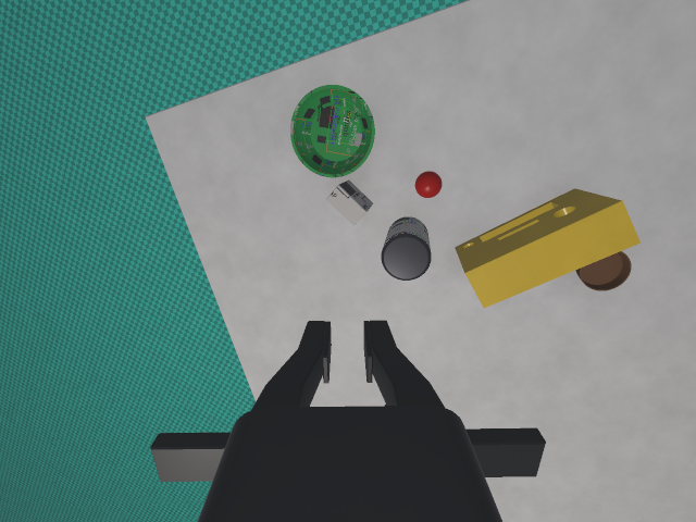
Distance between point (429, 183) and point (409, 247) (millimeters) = 113
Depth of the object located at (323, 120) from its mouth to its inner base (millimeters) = 29
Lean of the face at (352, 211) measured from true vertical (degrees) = 90
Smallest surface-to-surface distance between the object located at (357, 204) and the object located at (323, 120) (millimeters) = 8
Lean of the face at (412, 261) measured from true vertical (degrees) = 90
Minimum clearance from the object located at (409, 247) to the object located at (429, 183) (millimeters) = 37
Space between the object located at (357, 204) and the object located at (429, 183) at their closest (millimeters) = 71
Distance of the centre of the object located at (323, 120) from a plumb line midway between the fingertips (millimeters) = 145
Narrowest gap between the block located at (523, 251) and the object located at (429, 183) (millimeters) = 92
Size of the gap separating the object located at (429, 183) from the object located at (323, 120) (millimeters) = 80
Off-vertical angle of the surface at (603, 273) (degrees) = 90
